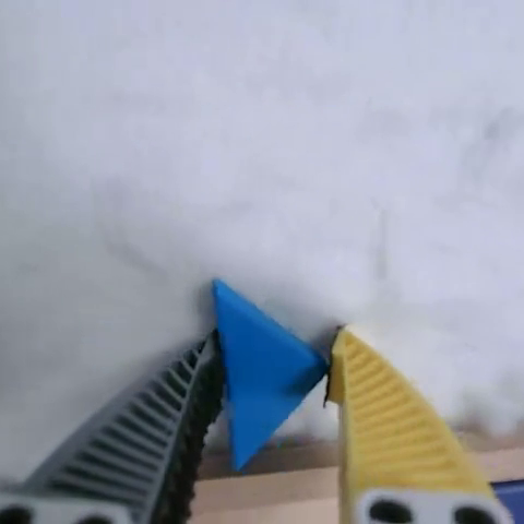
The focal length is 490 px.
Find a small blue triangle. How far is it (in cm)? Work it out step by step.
Pixel: (273, 368)
Opposite edges: (226, 374), (326, 363)
Size in pixels = sqrt((326 - 226)^2 + (374 - 363)^2) = 101 px
Physical size: about 2.3 cm
Depth = focal length * physical size / size in pixels = 490 * 2.3 / 101 = 11.2 cm
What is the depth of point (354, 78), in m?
0.105
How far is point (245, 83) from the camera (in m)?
0.104
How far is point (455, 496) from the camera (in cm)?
7.8
